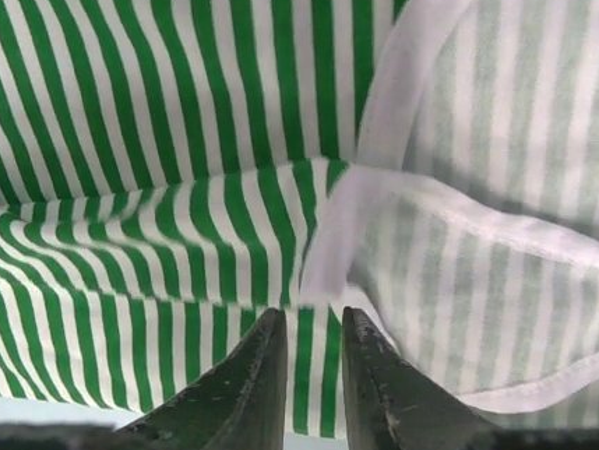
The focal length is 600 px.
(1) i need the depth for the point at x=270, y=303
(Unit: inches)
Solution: around 7.5 inches
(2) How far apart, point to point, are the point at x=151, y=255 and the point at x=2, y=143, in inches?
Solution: around 2.2 inches
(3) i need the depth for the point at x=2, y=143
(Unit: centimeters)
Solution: around 18.2 centimeters
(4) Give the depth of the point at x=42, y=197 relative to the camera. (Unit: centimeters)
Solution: around 19.2 centimeters
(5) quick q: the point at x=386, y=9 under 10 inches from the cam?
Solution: yes
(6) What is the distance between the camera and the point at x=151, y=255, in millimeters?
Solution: around 184 millimeters
